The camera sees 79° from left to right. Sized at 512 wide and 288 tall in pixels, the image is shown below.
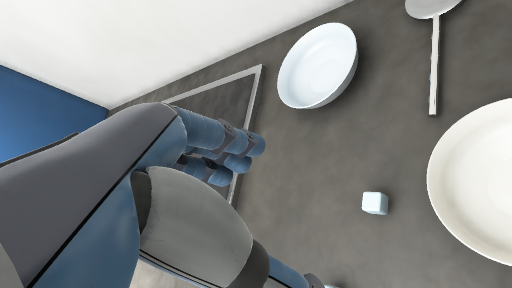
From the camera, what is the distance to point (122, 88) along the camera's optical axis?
1.40m

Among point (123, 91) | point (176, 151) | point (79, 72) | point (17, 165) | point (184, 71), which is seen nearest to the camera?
point (17, 165)

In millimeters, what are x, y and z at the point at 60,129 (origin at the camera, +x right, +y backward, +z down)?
(-972, -1555, -72)

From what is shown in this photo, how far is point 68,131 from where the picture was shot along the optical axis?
157.9 centimetres

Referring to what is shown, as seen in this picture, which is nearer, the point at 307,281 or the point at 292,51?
the point at 307,281

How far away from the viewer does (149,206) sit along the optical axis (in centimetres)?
7.7

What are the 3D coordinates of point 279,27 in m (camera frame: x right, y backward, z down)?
(0.059, -0.791, -0.294)

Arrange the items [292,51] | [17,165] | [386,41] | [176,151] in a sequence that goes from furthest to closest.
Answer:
[292,51] > [386,41] > [176,151] > [17,165]

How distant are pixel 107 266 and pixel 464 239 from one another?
1.248 ft

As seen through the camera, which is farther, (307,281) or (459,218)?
(459,218)

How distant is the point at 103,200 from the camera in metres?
0.07

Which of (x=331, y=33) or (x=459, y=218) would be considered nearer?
(x=459, y=218)

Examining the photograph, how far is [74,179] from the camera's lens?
0.07m

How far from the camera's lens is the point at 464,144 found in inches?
15.32

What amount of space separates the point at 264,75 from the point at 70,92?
49.92 inches

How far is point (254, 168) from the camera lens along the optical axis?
69.2 centimetres

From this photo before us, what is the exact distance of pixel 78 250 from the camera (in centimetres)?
5.7

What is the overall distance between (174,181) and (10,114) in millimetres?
1741

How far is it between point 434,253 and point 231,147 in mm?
359

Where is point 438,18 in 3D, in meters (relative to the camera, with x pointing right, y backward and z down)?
(0.283, -0.486, -0.195)

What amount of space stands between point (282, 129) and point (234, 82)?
237 millimetres

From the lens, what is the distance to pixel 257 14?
761 millimetres

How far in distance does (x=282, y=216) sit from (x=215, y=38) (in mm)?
557
